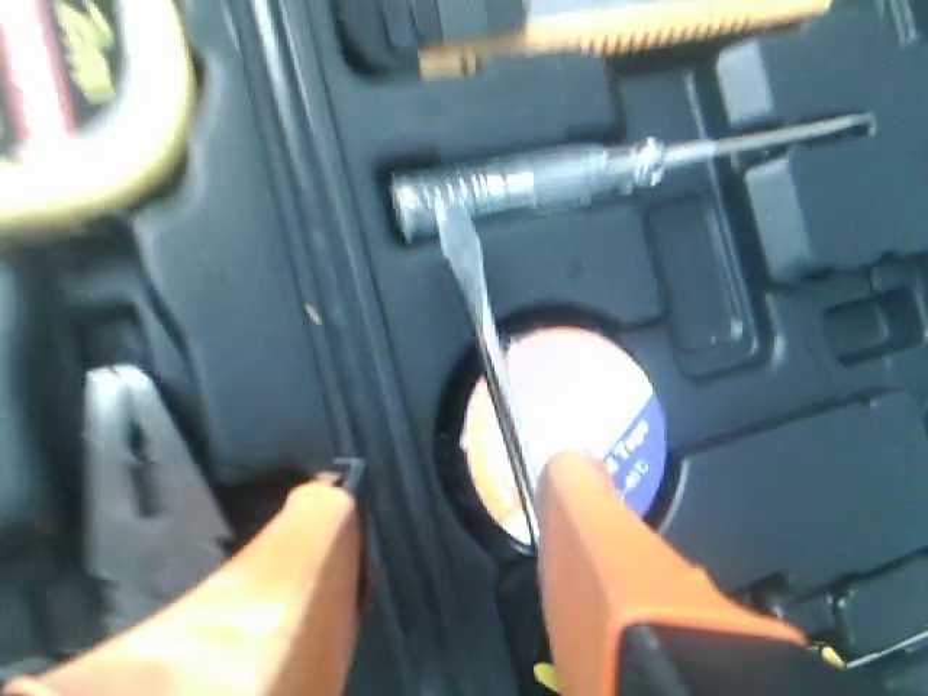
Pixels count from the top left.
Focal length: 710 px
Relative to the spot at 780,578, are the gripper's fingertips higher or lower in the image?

The gripper's fingertips are higher in the image.

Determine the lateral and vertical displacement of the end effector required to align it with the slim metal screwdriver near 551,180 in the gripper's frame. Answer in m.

Move the gripper 0.022 metres to the right and 0.044 metres up.

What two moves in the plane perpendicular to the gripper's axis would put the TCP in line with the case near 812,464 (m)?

The in-plane displacement from the gripper axis to the case near 812,464 amounts to 0.088 metres to the right and 0.024 metres down.

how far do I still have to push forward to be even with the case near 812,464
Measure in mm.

That'd be 52 millimetres.

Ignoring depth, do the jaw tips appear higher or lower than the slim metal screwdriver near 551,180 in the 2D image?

In the 2D image, the jaw tips appear lower than the slim metal screwdriver near 551,180.

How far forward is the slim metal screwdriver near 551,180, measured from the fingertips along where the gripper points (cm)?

Looks like 6.5 centimetres.

